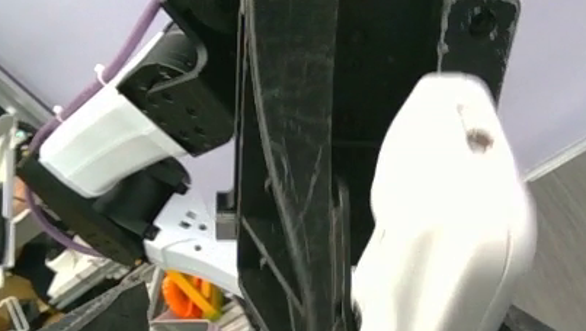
I need to know if the surface at (x=445, y=225) is closer than 0.06 m to the camera.
no
Which is the closer of the two, the surface at (x=394, y=298) or the surface at (x=480, y=172)?
surface at (x=480, y=172)
Which has the lower depth value, the surface at (x=304, y=275) or the surface at (x=371, y=227)?
surface at (x=304, y=275)
What depth does the camera see the surface at (x=242, y=186) at? [m] Number only.
0.19
Tell me the distance from the camera to the surface at (x=5, y=150). [m] Number only.
0.70
Measure how far the surface at (x=242, y=186) and the surface at (x=445, y=225) are from each other. [m] Number only.
0.10
